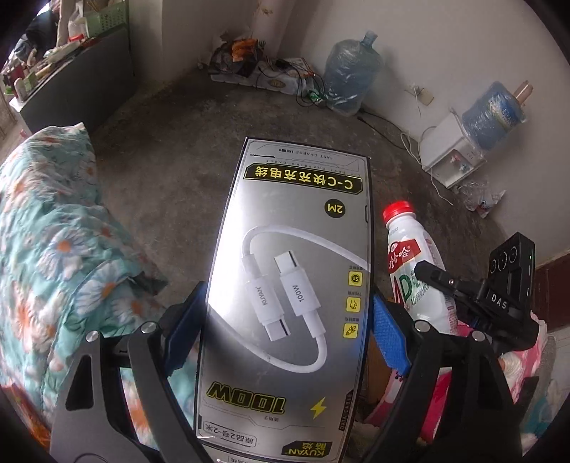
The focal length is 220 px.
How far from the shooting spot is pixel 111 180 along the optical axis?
0.596 meters

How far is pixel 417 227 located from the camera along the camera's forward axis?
0.691 feet

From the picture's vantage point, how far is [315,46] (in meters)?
0.931

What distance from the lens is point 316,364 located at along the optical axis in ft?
0.273

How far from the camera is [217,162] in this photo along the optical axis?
0.737 metres

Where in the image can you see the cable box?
(292, 285)

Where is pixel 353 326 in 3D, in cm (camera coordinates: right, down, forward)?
(3.1, 4.6, 9.0)

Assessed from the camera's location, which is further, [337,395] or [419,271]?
[419,271]

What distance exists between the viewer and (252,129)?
83.8cm

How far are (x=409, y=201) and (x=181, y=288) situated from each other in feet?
3.365

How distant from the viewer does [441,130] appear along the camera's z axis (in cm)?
95.8

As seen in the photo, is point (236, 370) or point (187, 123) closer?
point (236, 370)

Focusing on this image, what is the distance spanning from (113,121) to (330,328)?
1.126 m

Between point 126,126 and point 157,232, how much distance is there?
0.546m

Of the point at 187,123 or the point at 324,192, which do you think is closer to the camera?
the point at 324,192

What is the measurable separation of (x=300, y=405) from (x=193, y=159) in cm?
79.5

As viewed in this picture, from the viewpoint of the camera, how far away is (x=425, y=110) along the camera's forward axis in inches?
39.24

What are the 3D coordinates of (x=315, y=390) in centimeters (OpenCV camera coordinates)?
(1.3, 7.4, 7.8)
